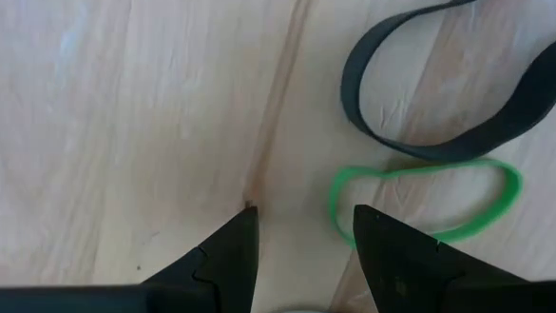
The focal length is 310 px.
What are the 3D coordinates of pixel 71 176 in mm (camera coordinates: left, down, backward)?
(69, 7, -102)

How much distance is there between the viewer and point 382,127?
106 mm

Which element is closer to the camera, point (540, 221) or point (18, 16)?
point (18, 16)

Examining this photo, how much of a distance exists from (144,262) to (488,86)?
137mm

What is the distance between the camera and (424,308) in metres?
0.064

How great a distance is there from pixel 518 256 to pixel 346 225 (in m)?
0.077

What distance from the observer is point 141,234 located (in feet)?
0.360

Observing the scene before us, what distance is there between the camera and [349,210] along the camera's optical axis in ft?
0.374

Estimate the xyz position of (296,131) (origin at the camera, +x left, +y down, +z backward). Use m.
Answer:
(-0.006, -0.008, -0.104)

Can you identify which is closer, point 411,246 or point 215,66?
point 411,246

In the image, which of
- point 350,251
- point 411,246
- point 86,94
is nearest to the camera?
point 411,246

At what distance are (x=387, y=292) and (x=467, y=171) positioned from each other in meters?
0.060

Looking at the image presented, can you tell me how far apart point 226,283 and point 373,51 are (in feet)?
0.257

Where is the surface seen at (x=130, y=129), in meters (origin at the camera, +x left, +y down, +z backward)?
(0.048, -0.009, -0.099)

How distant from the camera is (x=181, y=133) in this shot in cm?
10.1

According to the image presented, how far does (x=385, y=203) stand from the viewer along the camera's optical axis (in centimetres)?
11.4

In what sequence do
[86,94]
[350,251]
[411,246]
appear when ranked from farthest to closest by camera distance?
[350,251], [86,94], [411,246]

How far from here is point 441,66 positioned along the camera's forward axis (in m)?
0.102

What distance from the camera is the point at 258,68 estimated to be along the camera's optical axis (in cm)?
9.7

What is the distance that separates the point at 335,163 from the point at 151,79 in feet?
0.217

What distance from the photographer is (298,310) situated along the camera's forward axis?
125 mm

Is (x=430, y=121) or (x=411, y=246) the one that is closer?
(x=411, y=246)

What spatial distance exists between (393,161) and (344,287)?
0.055m
